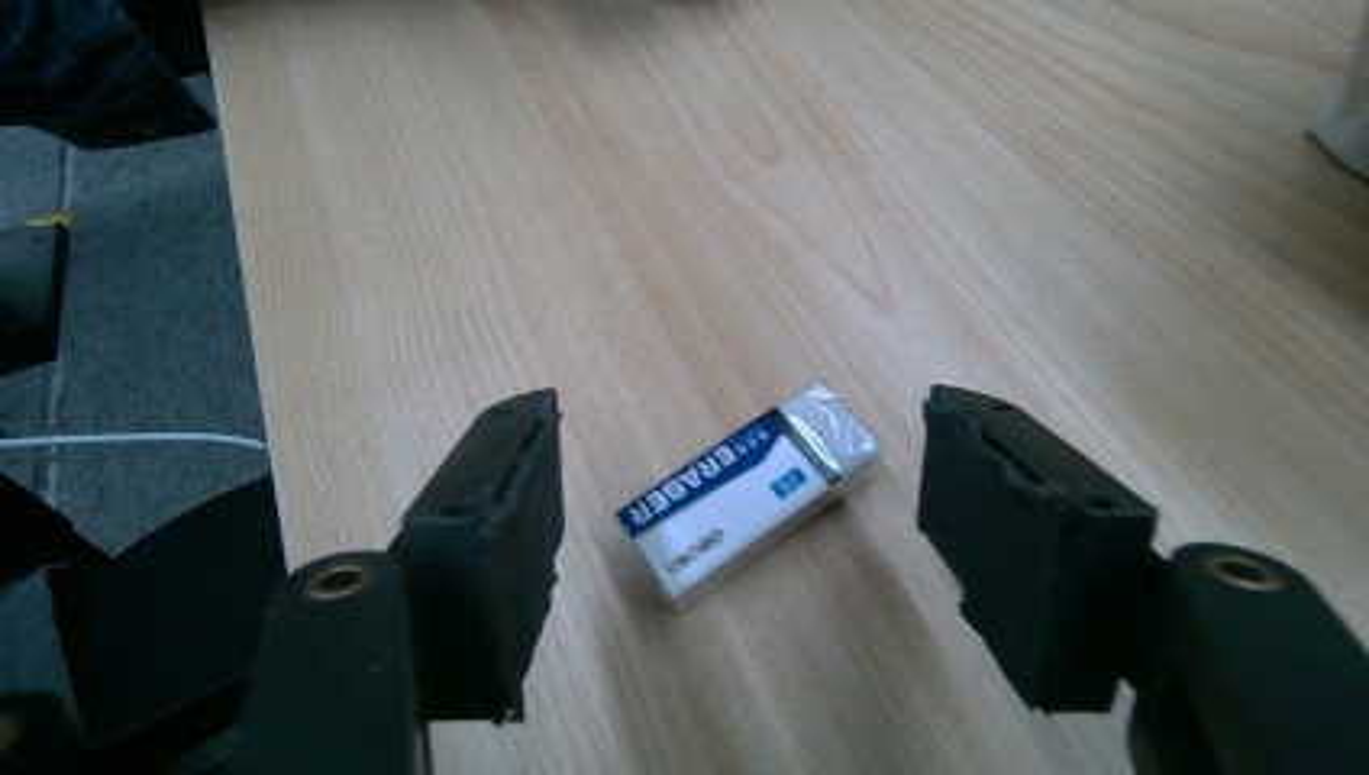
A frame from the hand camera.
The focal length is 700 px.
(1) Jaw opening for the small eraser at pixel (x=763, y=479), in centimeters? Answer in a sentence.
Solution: The true width of the small eraser at pixel (x=763, y=479) is 1.8 cm.
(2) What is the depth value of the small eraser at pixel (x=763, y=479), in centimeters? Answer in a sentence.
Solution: Relative to the camera, the small eraser at pixel (x=763, y=479) sits at a depth of 11.4 cm.
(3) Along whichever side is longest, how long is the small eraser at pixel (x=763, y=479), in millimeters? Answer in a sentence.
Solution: Judging from the image, the small eraser at pixel (x=763, y=479) is about 41 mm long.
